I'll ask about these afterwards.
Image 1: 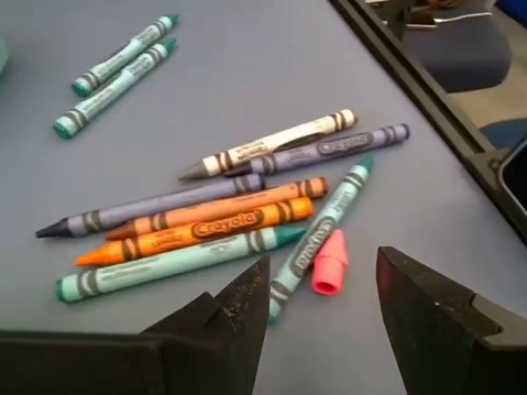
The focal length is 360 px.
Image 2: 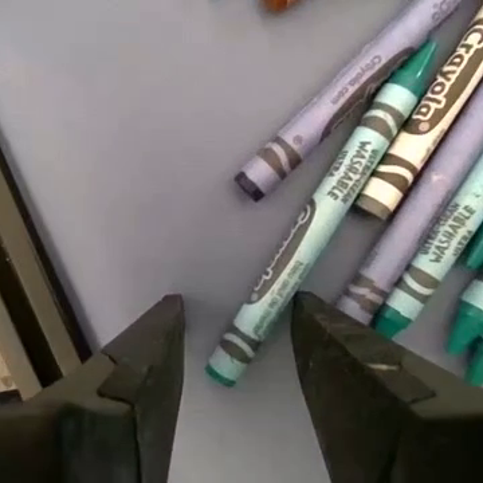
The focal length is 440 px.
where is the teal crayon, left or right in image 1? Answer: left
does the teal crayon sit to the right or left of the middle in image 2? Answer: right
